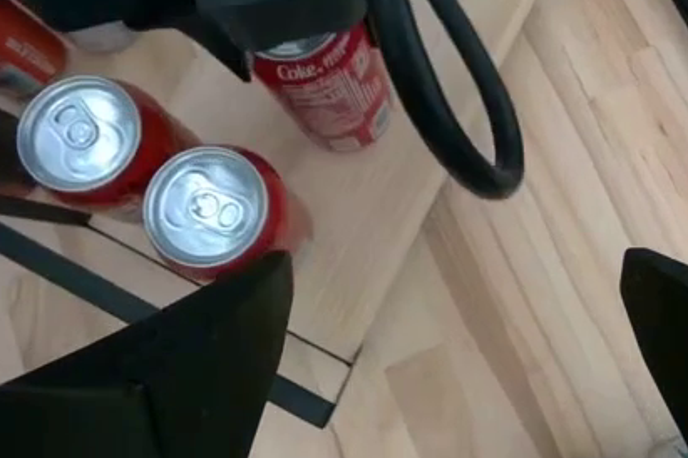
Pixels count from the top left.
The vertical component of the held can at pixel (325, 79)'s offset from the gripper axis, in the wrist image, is 5 millimetres up.
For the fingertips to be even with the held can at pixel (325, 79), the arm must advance 175 millimetres.
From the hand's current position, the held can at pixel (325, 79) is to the left.
